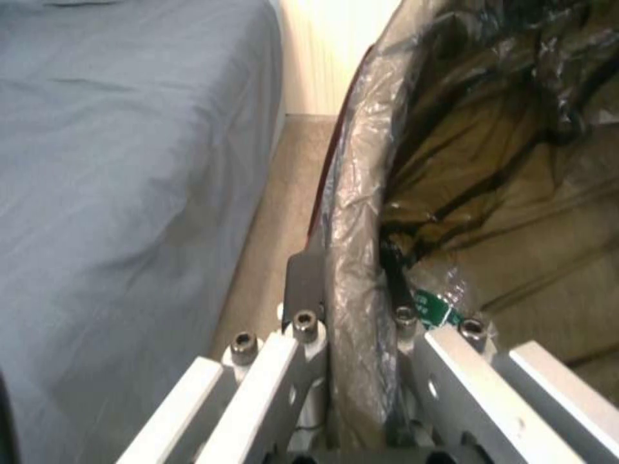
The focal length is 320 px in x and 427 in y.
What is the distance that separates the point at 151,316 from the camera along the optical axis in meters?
0.34

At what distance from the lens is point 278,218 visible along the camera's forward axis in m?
0.72

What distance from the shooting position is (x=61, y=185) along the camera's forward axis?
1.162 feet

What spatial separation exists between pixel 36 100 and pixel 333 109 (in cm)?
65.5

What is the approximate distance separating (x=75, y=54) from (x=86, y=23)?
0.13m

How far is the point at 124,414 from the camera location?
0.31 metres

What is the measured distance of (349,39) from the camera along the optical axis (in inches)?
30.54

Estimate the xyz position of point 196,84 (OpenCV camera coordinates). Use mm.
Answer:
(-162, -166, 460)

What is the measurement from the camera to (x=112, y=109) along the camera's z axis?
43.7cm

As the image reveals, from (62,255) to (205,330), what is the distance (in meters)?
0.18

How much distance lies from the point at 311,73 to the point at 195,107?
48.5cm

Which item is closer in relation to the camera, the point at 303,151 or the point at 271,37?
the point at 271,37

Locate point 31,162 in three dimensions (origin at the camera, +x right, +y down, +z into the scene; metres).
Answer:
(-0.341, -0.069, 0.386)

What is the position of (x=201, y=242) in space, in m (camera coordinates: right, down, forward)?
(-0.141, 0.007, 0.419)

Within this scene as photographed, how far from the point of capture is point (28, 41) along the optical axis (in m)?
0.63

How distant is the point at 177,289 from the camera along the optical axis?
0.38 metres

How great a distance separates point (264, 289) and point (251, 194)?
147 millimetres

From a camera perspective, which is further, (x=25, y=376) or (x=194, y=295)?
(x=194, y=295)

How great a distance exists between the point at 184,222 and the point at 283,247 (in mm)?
310

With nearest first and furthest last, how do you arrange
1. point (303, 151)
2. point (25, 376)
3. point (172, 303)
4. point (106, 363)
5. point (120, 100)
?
point (25, 376) < point (106, 363) < point (172, 303) < point (120, 100) < point (303, 151)

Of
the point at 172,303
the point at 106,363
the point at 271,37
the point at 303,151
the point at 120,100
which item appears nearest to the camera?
the point at 106,363

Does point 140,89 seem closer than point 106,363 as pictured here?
No

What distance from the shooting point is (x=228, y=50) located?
0.53 m
